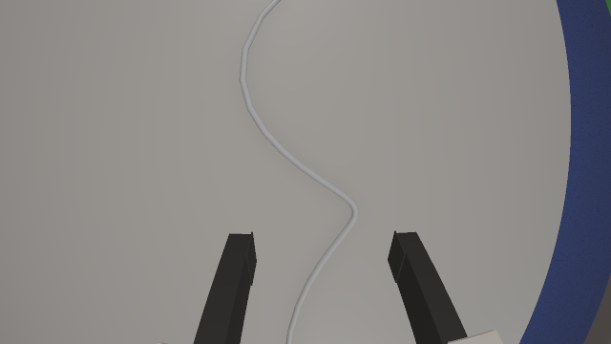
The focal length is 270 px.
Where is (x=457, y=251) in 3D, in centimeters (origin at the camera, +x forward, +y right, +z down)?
(19.8, 13.0, 6.8)

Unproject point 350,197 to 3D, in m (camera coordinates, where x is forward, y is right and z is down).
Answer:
(0.178, 0.030, 0.017)

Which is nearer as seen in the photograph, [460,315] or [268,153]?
[268,153]

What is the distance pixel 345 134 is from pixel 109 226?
0.591 feet

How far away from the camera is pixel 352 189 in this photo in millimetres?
181

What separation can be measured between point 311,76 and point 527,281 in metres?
0.320

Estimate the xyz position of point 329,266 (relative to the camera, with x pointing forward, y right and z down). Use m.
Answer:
(0.181, 0.017, 0.066)

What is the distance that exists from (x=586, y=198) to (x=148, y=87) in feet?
9.493

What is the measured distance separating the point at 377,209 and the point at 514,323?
25.8 centimetres

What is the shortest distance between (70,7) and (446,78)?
0.330 m

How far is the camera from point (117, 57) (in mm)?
151

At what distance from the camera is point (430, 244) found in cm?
19.3

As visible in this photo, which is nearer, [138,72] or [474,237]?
[138,72]

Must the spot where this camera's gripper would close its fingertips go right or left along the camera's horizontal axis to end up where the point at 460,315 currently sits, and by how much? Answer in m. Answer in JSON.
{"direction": "right", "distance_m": 0.140}

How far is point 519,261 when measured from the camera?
215mm

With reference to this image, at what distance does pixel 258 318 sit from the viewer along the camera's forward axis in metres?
0.174

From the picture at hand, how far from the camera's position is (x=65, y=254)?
148mm

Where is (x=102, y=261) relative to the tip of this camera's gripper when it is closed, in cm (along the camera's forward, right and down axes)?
(3.1, -16.0, 3.1)

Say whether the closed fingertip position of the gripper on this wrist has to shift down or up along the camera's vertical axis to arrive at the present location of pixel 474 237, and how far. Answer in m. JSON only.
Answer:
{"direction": "down", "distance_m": 0.022}

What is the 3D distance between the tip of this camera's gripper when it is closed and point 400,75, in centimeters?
13.8

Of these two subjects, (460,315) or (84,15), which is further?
(460,315)

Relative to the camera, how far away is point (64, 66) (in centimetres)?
14.3

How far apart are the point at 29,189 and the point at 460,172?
360 millimetres

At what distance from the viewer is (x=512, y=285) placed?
0.215m

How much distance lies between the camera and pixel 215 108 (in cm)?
16.5
